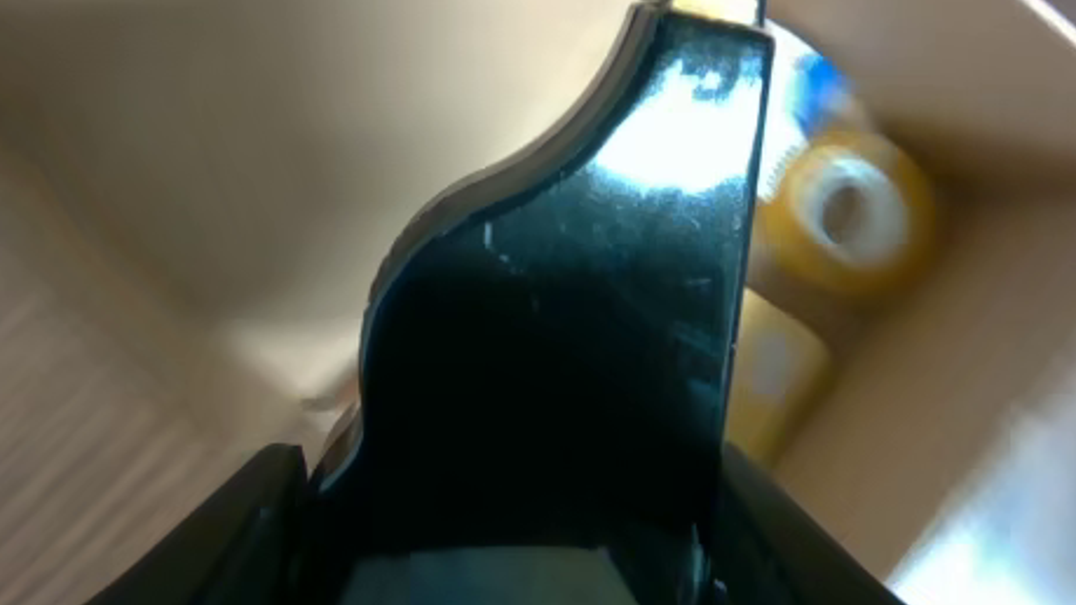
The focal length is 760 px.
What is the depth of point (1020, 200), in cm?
23.5
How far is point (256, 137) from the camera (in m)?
0.281
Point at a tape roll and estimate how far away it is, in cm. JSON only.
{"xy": [847, 216], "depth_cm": 26.5}
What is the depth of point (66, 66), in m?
0.281
